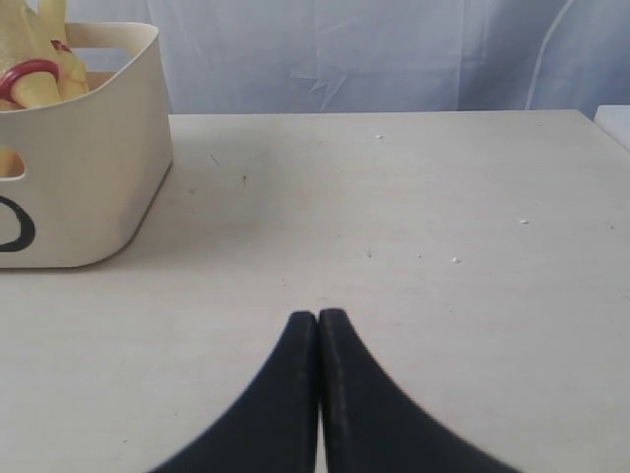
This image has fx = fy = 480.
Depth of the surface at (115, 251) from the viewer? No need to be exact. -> About 43 centimeters.
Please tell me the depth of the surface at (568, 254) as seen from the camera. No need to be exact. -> About 43 centimeters.
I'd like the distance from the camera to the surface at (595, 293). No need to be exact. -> About 39 centimeters.
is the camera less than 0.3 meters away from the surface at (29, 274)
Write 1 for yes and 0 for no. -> 0
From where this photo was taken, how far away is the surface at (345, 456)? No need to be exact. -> About 6 centimeters.
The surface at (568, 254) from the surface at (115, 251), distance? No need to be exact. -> About 40 centimeters.
